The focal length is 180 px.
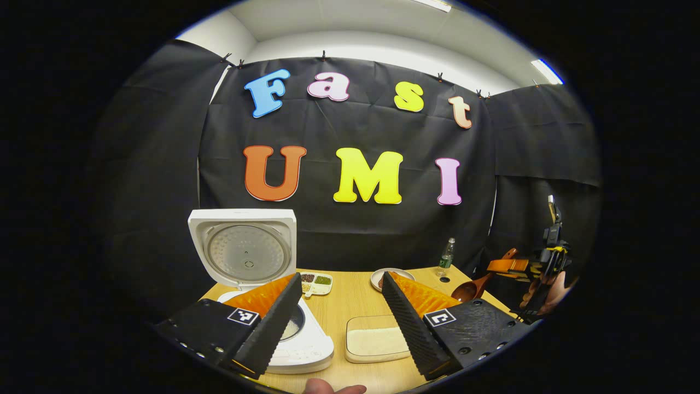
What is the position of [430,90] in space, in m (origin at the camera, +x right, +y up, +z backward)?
(0.498, 0.756, -0.778)

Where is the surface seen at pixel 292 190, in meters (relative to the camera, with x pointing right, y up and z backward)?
(-0.260, 0.045, -0.780)

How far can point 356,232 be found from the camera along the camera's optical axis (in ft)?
2.657

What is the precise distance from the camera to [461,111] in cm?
76.8

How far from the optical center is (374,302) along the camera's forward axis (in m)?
0.497

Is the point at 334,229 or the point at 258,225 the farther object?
the point at 334,229

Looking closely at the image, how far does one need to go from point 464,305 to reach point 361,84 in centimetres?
103.5

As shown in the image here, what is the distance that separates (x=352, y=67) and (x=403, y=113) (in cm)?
44.7

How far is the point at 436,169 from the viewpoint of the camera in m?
0.819

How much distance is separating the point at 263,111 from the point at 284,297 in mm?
919

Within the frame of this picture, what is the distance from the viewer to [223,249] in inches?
10.96

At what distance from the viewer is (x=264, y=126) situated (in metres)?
0.715

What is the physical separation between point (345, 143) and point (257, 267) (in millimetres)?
693

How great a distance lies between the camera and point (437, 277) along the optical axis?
25.53 inches

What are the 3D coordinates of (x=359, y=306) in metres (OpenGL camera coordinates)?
(0.033, -0.401, -0.474)

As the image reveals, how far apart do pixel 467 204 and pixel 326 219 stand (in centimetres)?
76.5

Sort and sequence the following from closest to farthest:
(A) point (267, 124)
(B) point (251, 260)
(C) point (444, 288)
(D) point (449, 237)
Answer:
(B) point (251, 260) < (C) point (444, 288) < (A) point (267, 124) < (D) point (449, 237)

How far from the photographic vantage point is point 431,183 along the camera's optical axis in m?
0.825

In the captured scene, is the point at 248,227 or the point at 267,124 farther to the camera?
the point at 267,124

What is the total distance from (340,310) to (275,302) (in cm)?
48.9

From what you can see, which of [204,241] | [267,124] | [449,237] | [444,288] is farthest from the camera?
[449,237]

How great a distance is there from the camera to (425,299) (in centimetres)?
9.0

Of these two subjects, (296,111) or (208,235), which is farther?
(296,111)
